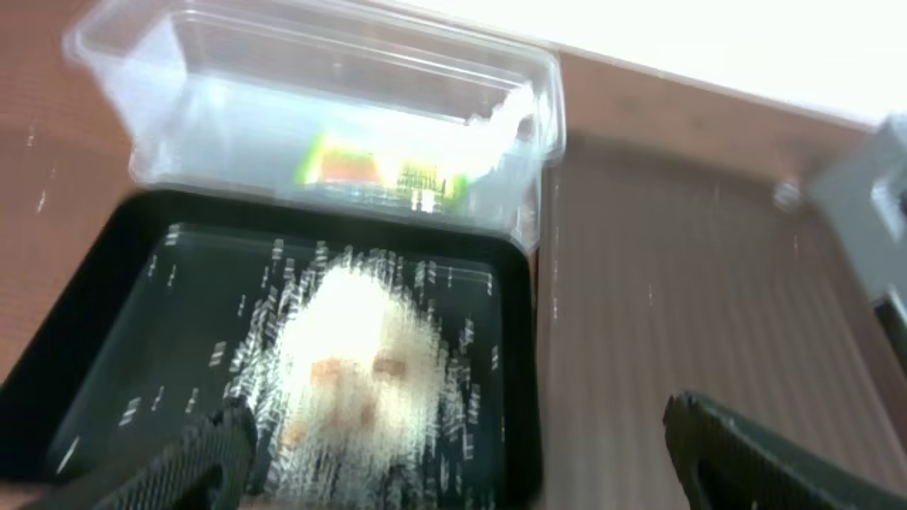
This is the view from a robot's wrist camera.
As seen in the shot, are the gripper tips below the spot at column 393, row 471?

No.

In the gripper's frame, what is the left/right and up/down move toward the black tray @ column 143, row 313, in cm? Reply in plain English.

It's 20.0 centimetres left and 8.9 centimetres down in the gripper's frame.

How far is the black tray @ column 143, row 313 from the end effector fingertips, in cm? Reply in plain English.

About 27.9 centimetres.

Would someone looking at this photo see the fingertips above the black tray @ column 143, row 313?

No.

